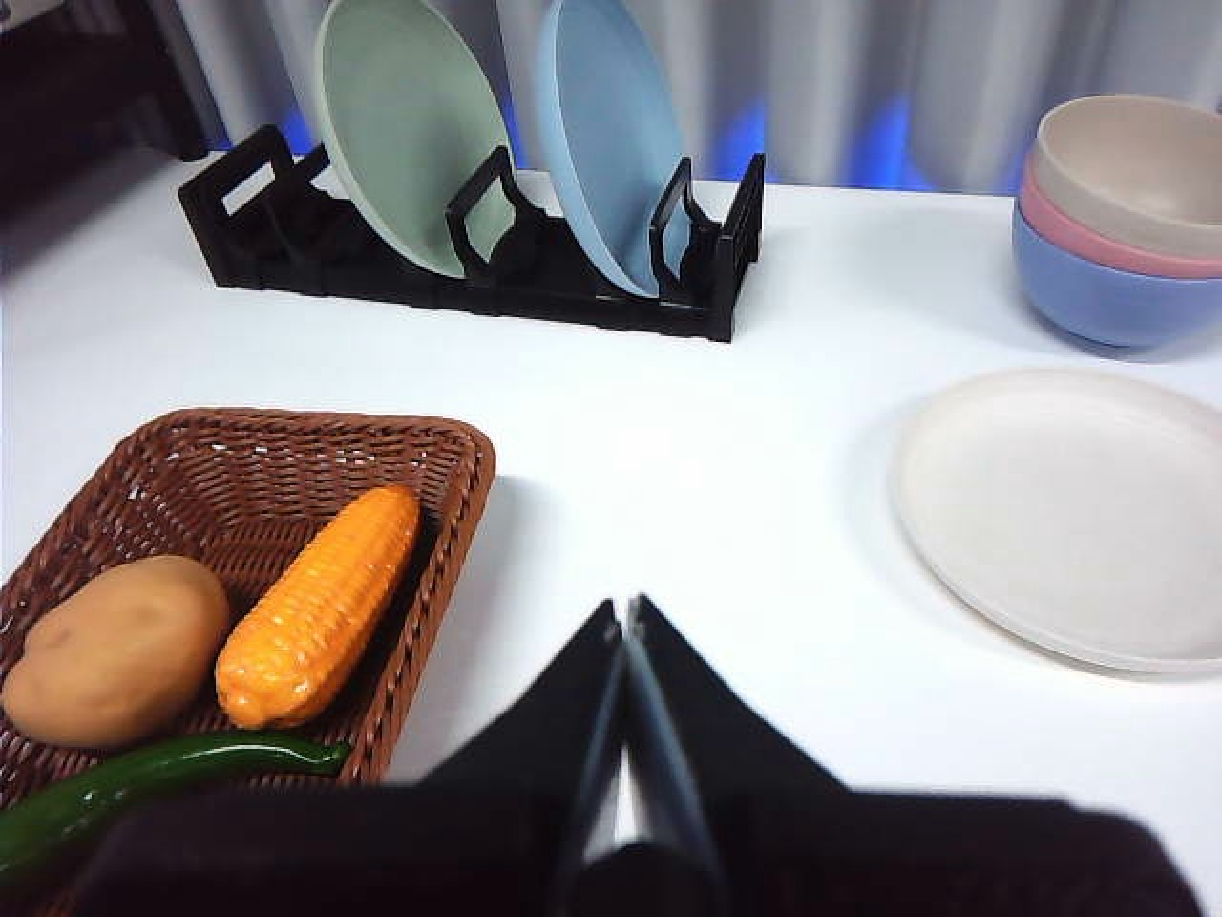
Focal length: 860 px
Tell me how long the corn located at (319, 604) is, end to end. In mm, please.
127 mm.
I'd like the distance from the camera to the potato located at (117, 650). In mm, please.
335 mm.
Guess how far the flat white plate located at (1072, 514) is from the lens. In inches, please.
18 in.
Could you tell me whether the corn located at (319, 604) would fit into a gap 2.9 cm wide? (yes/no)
No.
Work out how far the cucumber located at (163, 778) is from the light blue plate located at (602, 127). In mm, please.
459 mm.
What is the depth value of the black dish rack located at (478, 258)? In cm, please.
61 cm.
